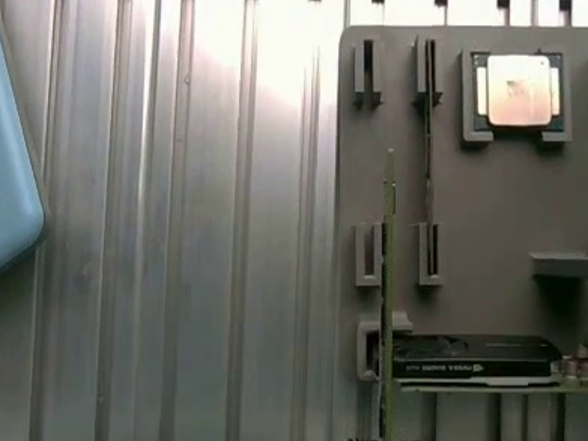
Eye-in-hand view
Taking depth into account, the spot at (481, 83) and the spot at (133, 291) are 0.244 m apart.
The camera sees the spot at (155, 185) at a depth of 0.376 m.
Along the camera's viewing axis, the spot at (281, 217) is 0.367 m out.
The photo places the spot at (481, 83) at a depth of 0.341 m.
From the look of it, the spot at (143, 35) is 0.384 m from the camera.
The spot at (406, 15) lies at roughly 0.370 m from the camera.
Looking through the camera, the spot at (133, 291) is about 0.371 m away.
